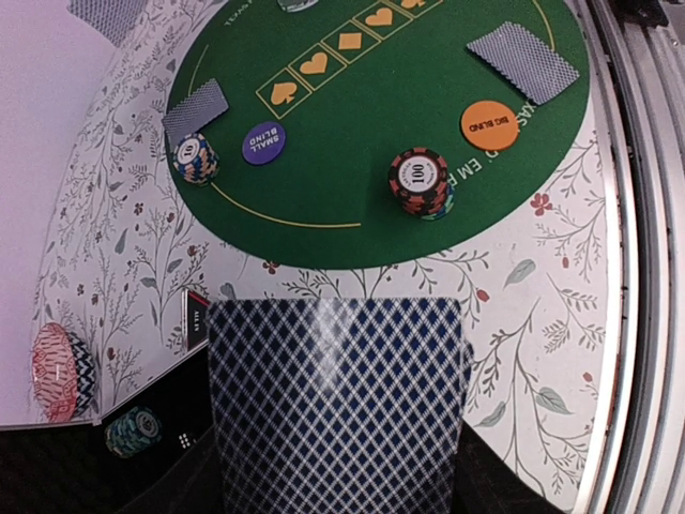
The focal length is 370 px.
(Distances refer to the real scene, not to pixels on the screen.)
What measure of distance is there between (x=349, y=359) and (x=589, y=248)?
0.24 m

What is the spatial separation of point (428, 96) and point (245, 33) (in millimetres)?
260

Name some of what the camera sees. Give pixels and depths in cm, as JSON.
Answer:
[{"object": "orange big-blind disc", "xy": [490, 123], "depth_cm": 27.3}, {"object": "blue-and-white diamond-backed playing card", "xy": [336, 407], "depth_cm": 7.7}, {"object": "purple small-blind disc", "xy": [264, 142], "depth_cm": 33.5}]

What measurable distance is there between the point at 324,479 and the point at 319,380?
26mm

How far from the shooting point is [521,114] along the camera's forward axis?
269 mm

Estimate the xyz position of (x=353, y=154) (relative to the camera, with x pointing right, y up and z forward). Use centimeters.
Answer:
(1.2, 8.4, 30.7)

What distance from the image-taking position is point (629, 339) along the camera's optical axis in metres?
0.22

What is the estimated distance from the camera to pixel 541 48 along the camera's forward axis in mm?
269

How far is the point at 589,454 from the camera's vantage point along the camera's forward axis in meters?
0.20

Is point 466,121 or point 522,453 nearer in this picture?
point 522,453

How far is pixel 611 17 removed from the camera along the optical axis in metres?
0.26

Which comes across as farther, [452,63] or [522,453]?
[452,63]

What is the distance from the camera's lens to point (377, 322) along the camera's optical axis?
78 mm

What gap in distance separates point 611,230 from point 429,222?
0.15m

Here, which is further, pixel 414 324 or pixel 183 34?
pixel 183 34

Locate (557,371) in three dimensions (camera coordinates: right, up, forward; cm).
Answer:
(15.7, -8.6, 22.3)

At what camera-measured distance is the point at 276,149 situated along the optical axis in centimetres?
33.0

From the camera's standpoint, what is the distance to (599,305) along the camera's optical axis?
0.22 meters
